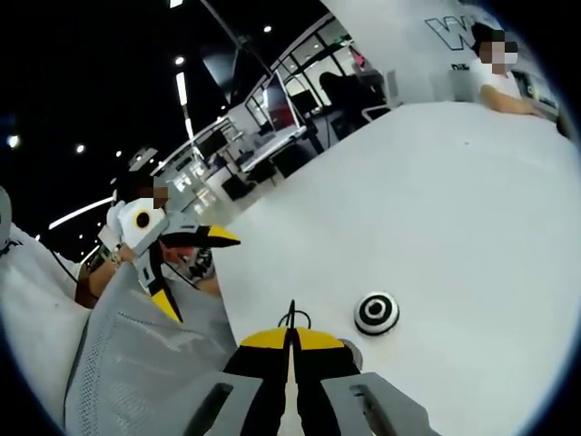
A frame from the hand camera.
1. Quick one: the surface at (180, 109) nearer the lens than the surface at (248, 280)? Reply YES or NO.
NO
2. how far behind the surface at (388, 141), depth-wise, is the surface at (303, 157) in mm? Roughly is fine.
1786 millimetres
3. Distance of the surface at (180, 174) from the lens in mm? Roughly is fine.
4352 millimetres
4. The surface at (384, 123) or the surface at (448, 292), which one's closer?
the surface at (448, 292)
